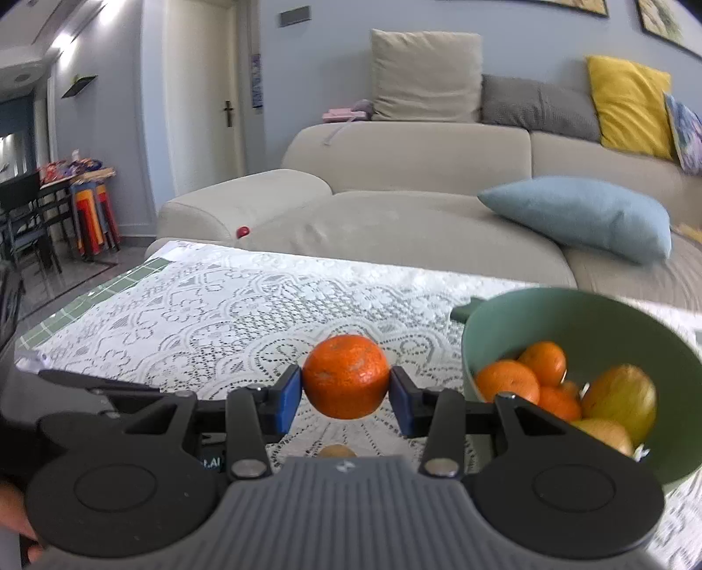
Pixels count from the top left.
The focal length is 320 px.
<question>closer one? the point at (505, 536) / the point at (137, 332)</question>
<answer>the point at (505, 536)</answer>
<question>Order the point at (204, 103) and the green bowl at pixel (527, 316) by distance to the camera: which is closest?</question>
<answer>the green bowl at pixel (527, 316)</answer>
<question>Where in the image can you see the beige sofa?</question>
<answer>(417, 176)</answer>
